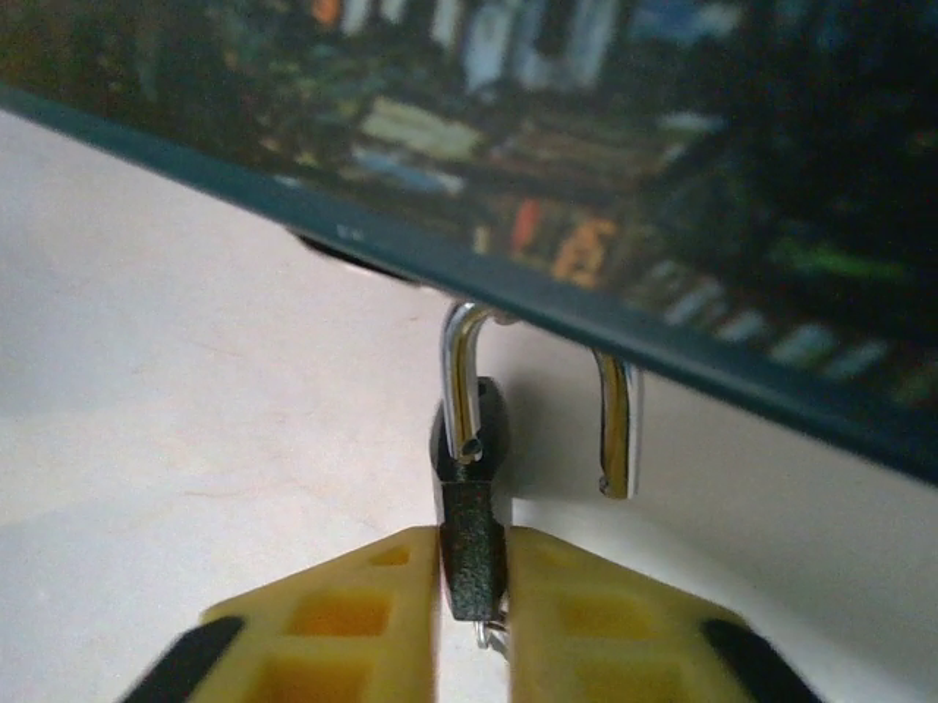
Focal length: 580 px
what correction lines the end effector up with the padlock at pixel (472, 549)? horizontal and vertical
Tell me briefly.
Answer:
0.0 cm left and 0.7 cm up, then it's aligned.
